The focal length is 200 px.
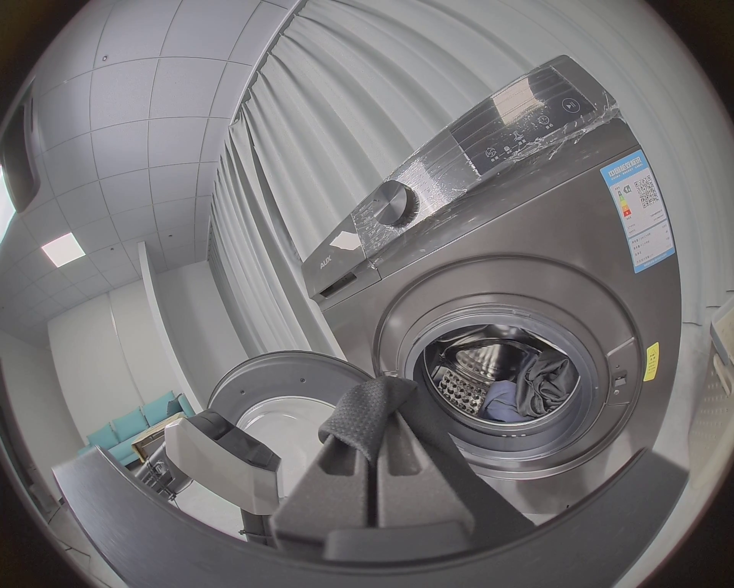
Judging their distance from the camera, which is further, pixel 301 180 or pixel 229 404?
pixel 301 180

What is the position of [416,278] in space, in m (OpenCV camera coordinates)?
(0.071, -0.021, 0.280)

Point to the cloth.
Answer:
(367,409)

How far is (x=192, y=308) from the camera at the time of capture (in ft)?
10.440

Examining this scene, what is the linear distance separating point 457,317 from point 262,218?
5.476 ft

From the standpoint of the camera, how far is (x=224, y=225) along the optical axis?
6.844 ft

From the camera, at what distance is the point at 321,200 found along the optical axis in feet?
3.523

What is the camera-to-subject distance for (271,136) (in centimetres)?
119.0

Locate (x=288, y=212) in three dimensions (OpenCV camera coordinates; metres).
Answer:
(-0.548, -0.566, 1.268)

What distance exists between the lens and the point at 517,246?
184 millimetres

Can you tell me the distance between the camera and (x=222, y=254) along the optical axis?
2436 mm

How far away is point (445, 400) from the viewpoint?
41.5 cm

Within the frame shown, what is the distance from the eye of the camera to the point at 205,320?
324.2 centimetres

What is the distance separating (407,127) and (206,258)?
16.052ft

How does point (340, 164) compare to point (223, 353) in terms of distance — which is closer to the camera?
point (340, 164)

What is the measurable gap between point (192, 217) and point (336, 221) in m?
3.122

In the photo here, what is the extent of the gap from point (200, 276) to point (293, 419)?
4.729 m

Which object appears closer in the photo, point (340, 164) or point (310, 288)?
point (310, 288)
